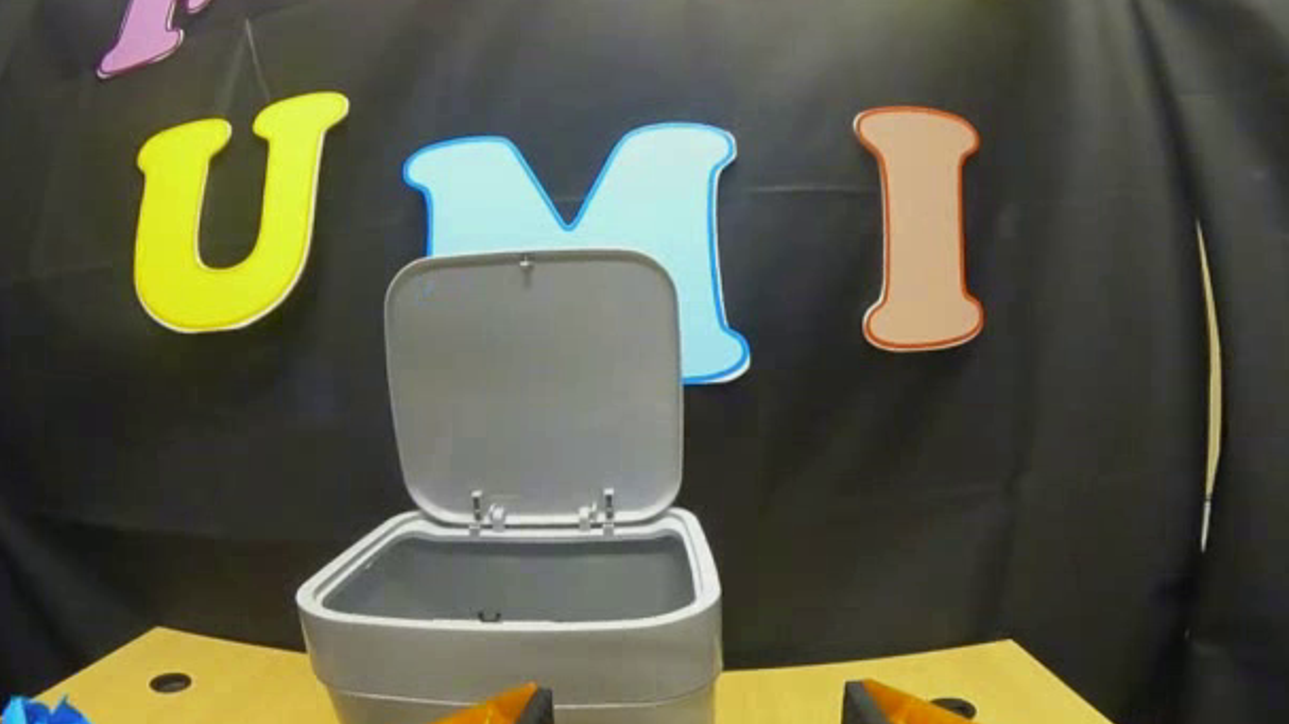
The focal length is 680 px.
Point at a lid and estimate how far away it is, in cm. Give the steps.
Pixel: (534, 336)
Endpoints: (390, 397), (681, 381)
Apparent size = sqrt((681 - 390)**2 + (397 - 381)**2) = 291 px
Physical size ~ 19.1 cm
Depth = focal length * physical size / apparent size = 680 * 19.1 / 291 = 44.6 cm
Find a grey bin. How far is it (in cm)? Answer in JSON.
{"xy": [544, 574], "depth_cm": 43.9}
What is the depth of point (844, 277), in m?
0.671
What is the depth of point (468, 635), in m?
0.236
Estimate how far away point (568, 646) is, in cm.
24.1
